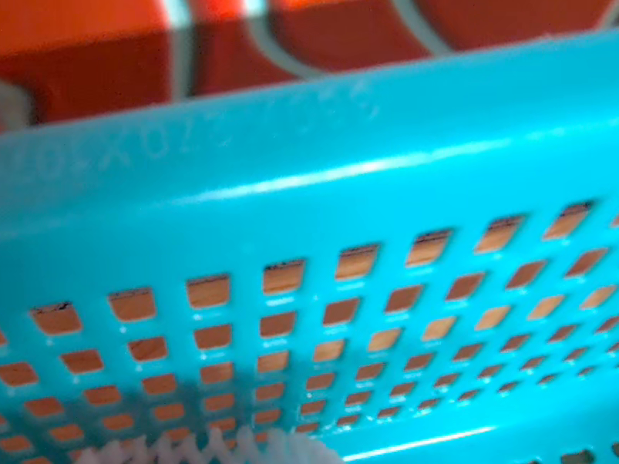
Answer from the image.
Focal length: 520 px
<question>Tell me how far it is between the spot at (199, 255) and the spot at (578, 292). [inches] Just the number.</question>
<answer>3.0</answer>
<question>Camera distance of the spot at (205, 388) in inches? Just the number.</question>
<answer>3.7</answer>
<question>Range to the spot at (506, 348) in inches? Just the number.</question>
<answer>4.8</answer>
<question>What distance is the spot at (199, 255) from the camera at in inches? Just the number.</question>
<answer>2.5</answer>
